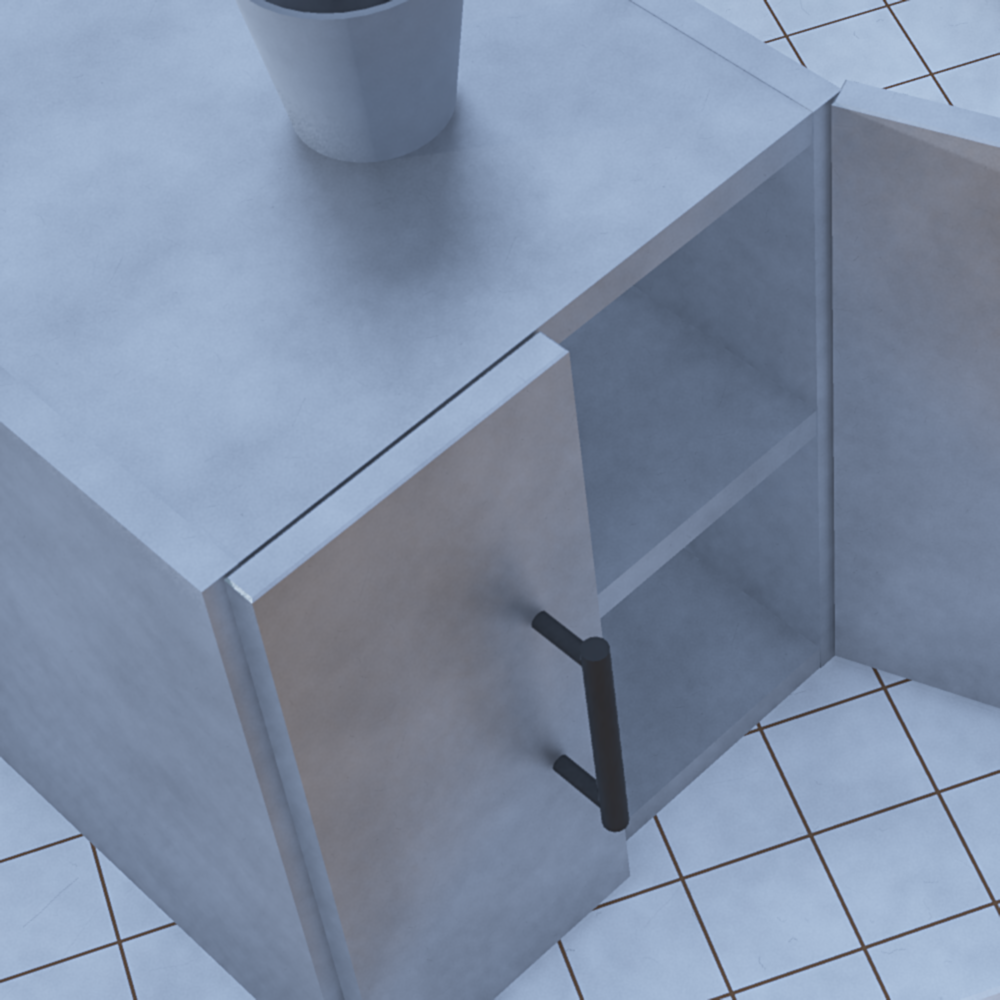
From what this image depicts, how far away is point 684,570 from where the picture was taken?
4.262 ft

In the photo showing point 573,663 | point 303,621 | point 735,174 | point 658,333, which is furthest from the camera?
point 658,333

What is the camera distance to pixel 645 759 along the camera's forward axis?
4.058ft

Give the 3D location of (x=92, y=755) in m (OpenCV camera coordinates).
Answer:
(-0.166, 0.104, 1.151)

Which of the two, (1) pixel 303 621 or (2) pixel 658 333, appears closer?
(1) pixel 303 621

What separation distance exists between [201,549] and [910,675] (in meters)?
0.454

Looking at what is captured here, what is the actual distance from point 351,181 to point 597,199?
0.293 feet

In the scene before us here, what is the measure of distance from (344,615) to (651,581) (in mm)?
378

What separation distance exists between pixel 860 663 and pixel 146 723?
1.204 feet

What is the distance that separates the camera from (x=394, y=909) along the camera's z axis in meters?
1.077

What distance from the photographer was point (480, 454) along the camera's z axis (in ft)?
3.101

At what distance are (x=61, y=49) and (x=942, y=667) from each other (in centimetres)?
47.1

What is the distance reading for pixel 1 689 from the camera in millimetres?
1203

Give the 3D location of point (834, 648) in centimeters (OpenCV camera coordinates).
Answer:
(15.1, 6.7, 127.5)

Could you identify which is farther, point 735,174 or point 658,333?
point 658,333

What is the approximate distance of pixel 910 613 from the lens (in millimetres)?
1226

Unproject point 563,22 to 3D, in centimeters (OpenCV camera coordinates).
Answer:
(2.4, -17.8, 105.0)

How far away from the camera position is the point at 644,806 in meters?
1.224

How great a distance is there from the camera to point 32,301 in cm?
98.7

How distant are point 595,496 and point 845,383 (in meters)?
0.110

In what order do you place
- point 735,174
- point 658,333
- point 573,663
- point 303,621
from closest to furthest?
point 303,621 < point 735,174 < point 573,663 < point 658,333

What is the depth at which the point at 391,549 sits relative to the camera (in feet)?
3.076
